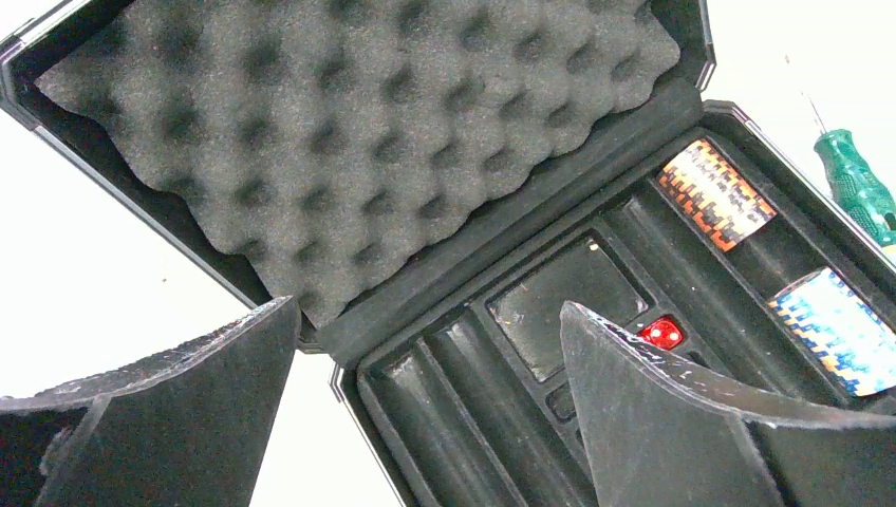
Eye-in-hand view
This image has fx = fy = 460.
Is the gripper going to be short of the green-handled screwdriver near (863, 198) even after moving 62 mm in the direction it points? Reply YES or NO.
YES
Is the gripper going to be short of the red die even after moving 110 mm in the direction it points? Reply YES or NO.
NO
sideways move needed to align with the red die?
right by 143 mm
to reach the green-handled screwdriver near (863, 198) do the jaws go right? Reply YES or NO.
YES
